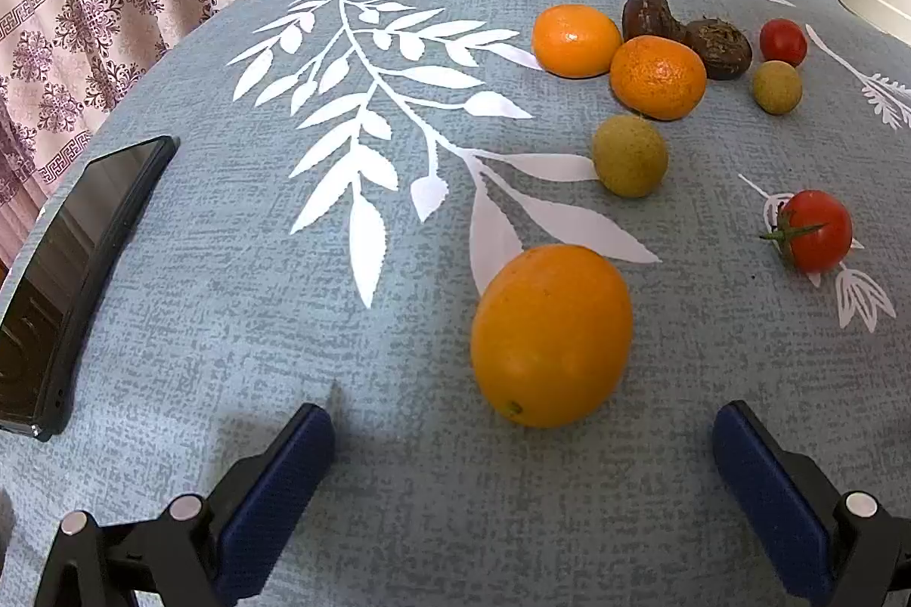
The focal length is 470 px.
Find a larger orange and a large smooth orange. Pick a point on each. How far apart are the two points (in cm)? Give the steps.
Larger orange: pixel (551, 337), depth ~ 9.2 cm
Large smooth orange: pixel (576, 40), depth ~ 18.3 cm
Difference across the image ~ 11.7 cm
Depth difference = 18.3 - 9.2 = 9.1 cm
Total distance = sqrt(difference across the image**2 + depth difference**2) = sqrt(11.7**2 + 9.1**2) = 14.8 cm
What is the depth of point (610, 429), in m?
0.108
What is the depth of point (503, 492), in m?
0.100
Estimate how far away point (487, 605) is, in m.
0.084
